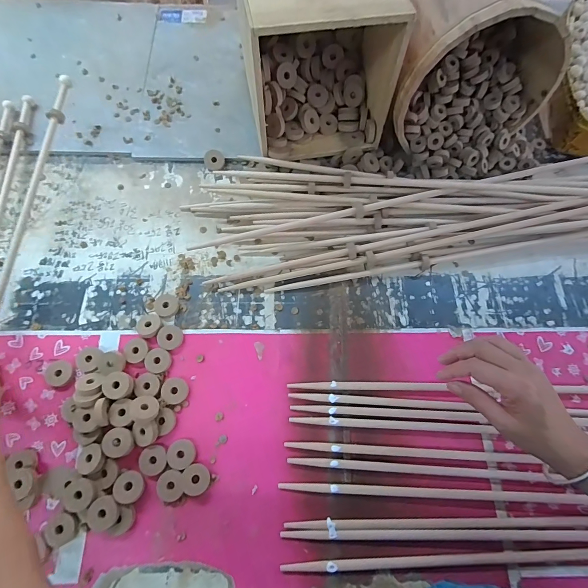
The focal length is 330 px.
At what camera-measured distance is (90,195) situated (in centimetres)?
56.3

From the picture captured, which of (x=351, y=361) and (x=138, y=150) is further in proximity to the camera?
(x=138, y=150)

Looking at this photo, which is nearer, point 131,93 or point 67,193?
point 67,193

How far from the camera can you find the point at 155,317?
490mm

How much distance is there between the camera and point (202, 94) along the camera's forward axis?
0.630m

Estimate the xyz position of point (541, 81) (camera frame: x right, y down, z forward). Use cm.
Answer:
(36.9, -31.7, 49.1)

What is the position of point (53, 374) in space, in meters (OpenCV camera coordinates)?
(-0.334, 0.111, 0.456)

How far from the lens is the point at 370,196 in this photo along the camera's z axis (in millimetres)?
523

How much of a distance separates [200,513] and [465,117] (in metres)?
0.688

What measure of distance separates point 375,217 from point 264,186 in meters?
0.192

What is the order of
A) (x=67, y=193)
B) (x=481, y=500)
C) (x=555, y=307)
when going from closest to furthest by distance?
1. (x=481, y=500)
2. (x=555, y=307)
3. (x=67, y=193)

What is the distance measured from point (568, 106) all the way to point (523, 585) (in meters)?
0.707

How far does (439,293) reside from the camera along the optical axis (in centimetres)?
51.5

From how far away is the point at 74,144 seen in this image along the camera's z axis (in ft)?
1.915

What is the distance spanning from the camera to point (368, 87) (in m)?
0.540

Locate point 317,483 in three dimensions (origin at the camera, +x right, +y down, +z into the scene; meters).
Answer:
(0.030, 0.239, 0.416)

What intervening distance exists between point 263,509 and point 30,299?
455 mm

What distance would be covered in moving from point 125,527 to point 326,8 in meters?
0.664

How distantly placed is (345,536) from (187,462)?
215 mm

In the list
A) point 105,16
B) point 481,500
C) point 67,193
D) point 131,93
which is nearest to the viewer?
point 481,500

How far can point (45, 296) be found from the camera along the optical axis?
1.648 feet

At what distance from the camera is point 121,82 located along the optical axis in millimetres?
629
